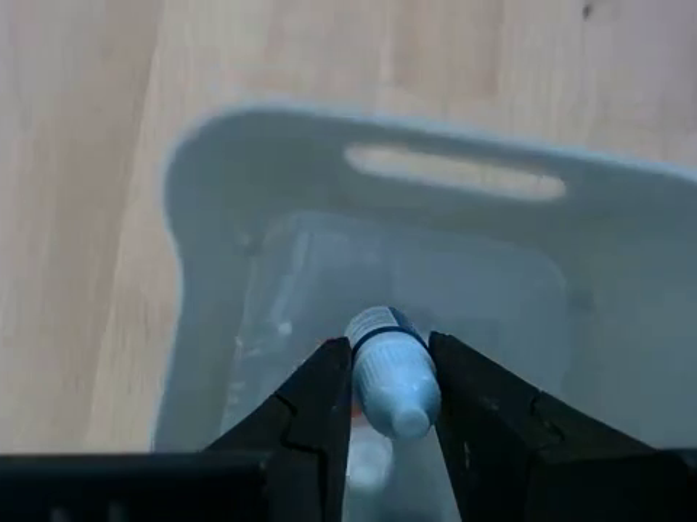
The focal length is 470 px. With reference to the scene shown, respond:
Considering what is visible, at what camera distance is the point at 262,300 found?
0.175 metres

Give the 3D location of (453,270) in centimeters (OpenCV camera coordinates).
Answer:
(3.9, 0.4, 17.5)

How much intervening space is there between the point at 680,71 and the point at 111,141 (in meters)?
0.222

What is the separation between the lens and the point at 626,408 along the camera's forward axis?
149 millimetres

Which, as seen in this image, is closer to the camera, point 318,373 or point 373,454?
point 318,373

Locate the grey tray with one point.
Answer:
[687,261]

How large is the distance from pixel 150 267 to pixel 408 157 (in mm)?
106

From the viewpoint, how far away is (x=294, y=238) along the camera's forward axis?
0.176m

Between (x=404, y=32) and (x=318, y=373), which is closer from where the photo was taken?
(x=318, y=373)

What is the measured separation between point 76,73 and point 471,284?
175 mm

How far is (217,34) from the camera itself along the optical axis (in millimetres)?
186

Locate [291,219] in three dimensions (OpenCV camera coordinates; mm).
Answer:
(-22, -15, 177)

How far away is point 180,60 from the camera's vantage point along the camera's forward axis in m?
0.185

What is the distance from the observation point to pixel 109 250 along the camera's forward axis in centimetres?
17.8

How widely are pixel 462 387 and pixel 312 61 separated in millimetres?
147

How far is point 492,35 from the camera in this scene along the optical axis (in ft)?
0.606

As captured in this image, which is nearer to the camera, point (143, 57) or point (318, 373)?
point (318, 373)

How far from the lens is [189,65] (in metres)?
0.184
